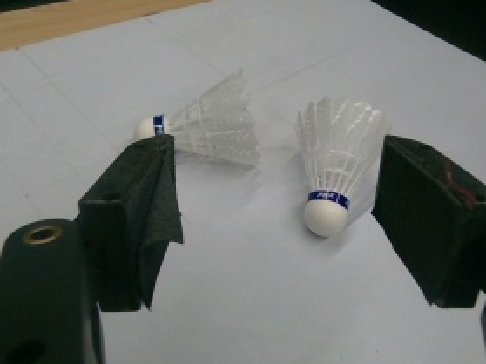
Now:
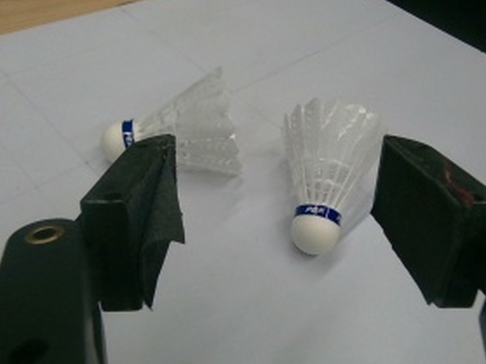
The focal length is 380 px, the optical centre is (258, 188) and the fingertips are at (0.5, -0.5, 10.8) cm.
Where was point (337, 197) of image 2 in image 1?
[345, 184]
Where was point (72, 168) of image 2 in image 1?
[107, 157]
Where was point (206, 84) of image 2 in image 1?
[229, 83]
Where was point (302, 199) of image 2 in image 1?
[314, 187]
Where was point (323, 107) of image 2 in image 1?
[333, 104]
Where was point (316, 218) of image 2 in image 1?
[327, 202]
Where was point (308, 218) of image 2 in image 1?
[320, 203]
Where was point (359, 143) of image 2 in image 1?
[366, 137]
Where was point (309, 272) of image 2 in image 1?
[320, 253]
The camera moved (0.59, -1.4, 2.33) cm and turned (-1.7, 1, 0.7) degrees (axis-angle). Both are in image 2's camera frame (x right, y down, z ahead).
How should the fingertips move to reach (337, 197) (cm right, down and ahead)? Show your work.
Same point in image 1: (345, 184)
Lens distortion: small
Without the rotation = (345, 184) rotated by (1.7, -1, -0.7) degrees = (338, 172)
Disparity in y = 172 - 197 = -25 px
Pixels from centre = 172 - 188 = -16 px
Depth = (focal length * move down - pixels from centre * move ahead) / disparity = (380 * (-1.4) - (-16) * 2.33) / (-25) = (-532 - (-37.28)) / (-25) = -494.72 / (-25) = 19.8 cm
Right of the camera = (x - centre x) * depth / focal length = (337 - 258) * 19.8 / 380 = 4.1 cm
Down from the camera = (y - centre y) * depth / focal length = (197 - 188) * 19.8 / 380 = 0.5 cm
From the fingertips = (right, down, depth) - fingertips = (4.1, 0.5, 19.8) - (0.5, -0.5, 10.8) = (3.6, 1.0, 9.0) cm
Between the fingers? no
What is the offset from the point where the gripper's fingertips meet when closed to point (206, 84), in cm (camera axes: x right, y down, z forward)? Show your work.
Same point in image 1: (229, 83)
Lens distortion: small
Without the rotation = (229, 83) rotated by (1.7, -1, -0.7) degrees = (221, 71)
Disparity in x = 221 - 206 = 15 px
Pixels from centre = 221 - 258 = -37 px
Depth = (focal length * move right - pixels from centre * move ahead) / disparity = (380 * 0.59 - (-37) * 2.33) / 15 = (224.2 - (-86.21)) / 15 = 310.41 / 15 = 20.7 cm
Right of the camera = (x - centre x) * depth / focal length = (206 - 258) * 20.7 / 380 = -2.8 cm
Down from the camera = (y - centre y) * depth / focal length = (84 - 188) * 20.7 / 380 = -5.7 cm
From the fingertips = (right, down, depth) - fingertips = (-2.8, -5.7, 20.7) - (0.5, -0.5, 10.8) = (-3.3, -5.2, 9.9) cm
Between the fingers? no
